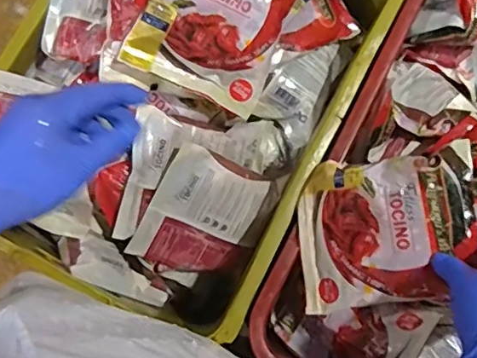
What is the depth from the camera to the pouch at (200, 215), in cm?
61.3
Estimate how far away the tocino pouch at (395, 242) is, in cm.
52.7
